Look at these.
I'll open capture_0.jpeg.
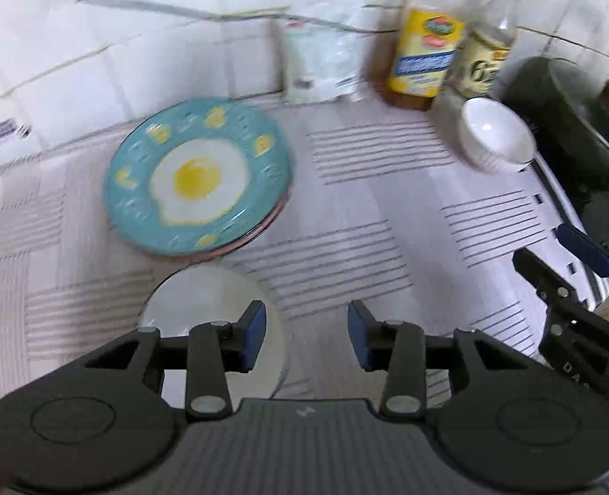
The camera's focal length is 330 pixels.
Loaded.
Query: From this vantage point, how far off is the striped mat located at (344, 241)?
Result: 337 millimeters
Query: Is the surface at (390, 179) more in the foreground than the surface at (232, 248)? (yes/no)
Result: No
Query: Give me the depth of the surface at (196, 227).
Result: 310 millimeters
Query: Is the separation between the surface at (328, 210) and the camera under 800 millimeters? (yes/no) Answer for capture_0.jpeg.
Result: Yes
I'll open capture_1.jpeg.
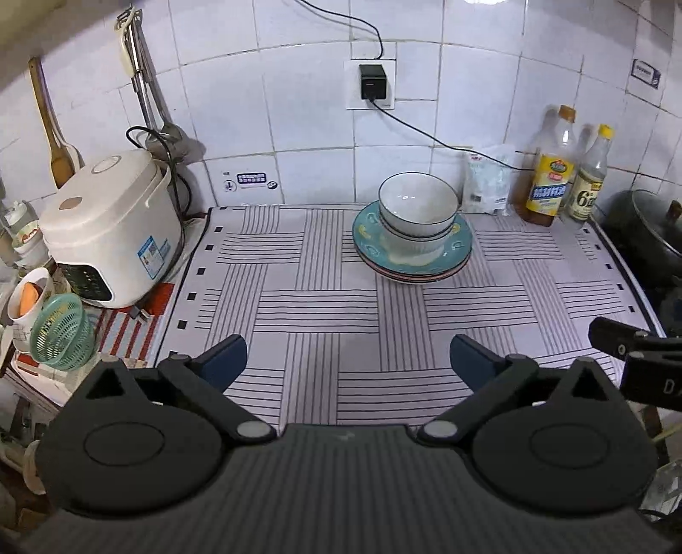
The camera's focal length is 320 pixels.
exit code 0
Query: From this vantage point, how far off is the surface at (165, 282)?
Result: 518 millimeters
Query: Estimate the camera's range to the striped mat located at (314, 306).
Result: 471 millimeters
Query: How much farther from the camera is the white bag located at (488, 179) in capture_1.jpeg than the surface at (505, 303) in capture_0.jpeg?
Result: 229 millimeters
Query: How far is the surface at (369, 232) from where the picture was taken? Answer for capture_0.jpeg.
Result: 343 millimeters
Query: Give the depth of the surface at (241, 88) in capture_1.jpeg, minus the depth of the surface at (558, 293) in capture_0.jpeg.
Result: 340 millimeters
